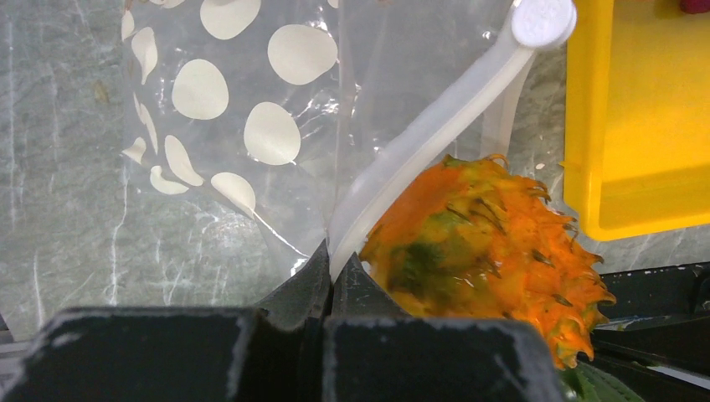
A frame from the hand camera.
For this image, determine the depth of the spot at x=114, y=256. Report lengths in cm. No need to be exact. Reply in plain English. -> The distance between the lens and the spot at x=114, y=256 is 37 cm.
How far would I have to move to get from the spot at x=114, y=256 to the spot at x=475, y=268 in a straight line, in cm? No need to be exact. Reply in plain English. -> The real-world distance between the spot at x=114, y=256 and the spot at x=475, y=268 is approximately 38 cm.
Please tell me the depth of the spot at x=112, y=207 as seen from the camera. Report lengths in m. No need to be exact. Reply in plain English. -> Measured from the camera, the spot at x=112, y=207 is 0.36 m away.
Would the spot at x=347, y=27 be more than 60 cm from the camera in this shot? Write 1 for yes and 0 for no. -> 0
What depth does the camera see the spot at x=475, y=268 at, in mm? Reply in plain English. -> From where the picture was taken, the spot at x=475, y=268 is about 133 mm away.
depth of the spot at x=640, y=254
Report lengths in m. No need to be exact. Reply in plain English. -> Relative to the camera, the spot at x=640, y=254 sits at a depth of 0.40 m.
